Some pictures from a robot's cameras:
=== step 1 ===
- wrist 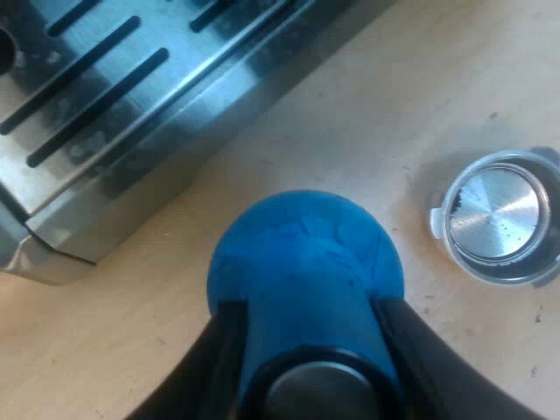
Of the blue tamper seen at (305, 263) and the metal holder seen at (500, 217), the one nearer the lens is the blue tamper.
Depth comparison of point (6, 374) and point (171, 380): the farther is point (6, 374).
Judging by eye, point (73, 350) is 25.4 centimetres from the camera.
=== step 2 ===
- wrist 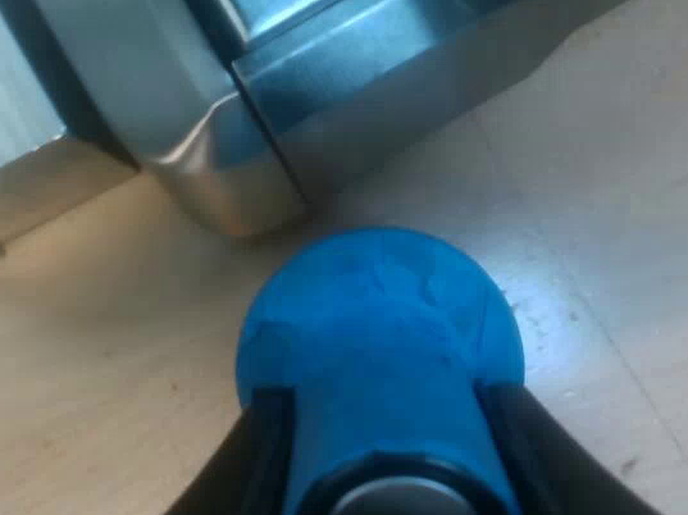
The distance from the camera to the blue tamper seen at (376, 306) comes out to 11.5 centimetres.
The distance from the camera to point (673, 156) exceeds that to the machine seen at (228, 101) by 5.7 centimetres.
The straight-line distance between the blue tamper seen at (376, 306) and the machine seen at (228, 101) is 4.4 centimetres.
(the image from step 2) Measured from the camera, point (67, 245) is 18.3 centimetres away.
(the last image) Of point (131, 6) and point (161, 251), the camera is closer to point (131, 6).
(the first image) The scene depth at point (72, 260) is 22.1 centimetres.
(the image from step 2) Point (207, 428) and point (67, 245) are 5.4 centimetres apart.
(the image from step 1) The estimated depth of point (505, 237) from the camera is 25.2 centimetres.
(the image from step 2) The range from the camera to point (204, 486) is 8.9 centimetres.
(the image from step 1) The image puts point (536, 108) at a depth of 27.5 centimetres.
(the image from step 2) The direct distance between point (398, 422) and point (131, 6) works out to 8.7 centimetres.
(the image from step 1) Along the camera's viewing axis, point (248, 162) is 26.2 centimetres out.
